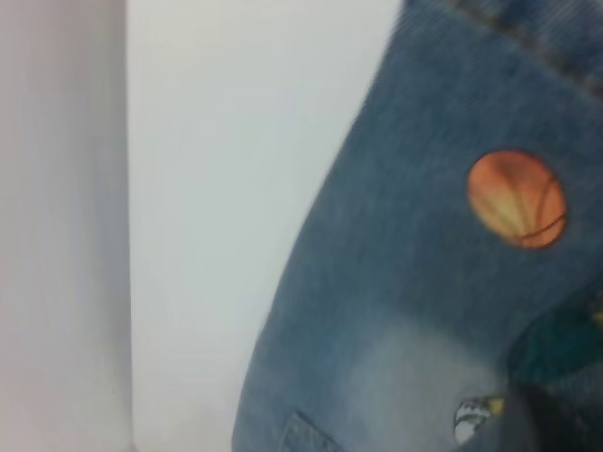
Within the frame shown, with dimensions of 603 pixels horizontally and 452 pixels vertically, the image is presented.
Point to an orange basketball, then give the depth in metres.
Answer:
(518, 199), 0.142 metres

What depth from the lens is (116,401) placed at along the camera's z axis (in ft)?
2.330

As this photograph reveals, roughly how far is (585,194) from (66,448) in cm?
71.2

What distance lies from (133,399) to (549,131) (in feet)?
2.226

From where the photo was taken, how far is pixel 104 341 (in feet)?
1.972

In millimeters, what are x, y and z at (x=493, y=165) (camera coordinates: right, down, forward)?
(40, -13, 144)

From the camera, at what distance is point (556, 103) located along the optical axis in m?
0.131

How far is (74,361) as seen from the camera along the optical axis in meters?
0.599

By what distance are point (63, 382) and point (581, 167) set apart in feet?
1.873

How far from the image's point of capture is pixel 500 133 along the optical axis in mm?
141

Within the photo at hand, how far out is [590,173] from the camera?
0.130 metres

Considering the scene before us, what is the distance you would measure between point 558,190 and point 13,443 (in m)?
0.635

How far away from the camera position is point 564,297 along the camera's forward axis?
14.3 cm

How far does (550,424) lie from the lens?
0.345 feet

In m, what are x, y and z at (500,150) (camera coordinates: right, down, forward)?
(0.041, -0.016, 0.142)
